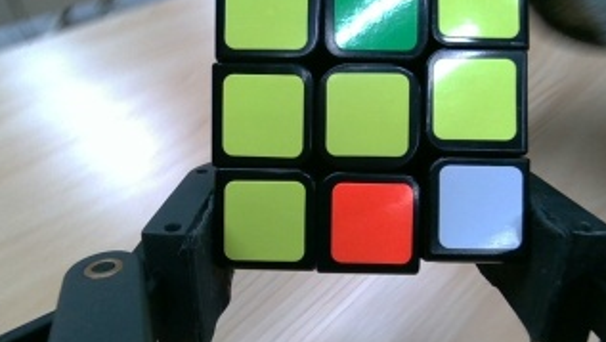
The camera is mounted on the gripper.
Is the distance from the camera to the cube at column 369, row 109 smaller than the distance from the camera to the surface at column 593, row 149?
Yes.
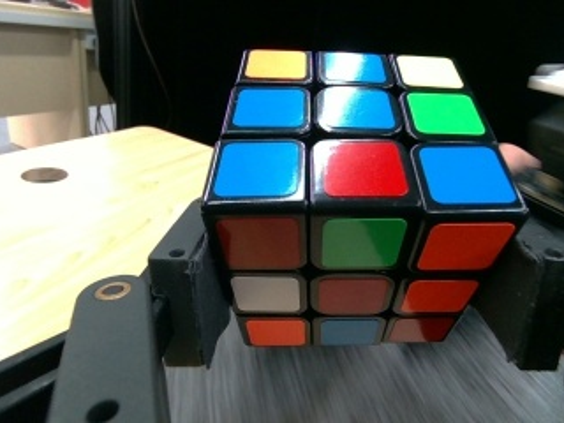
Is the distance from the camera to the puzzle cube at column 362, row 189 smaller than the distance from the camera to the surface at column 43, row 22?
Yes.
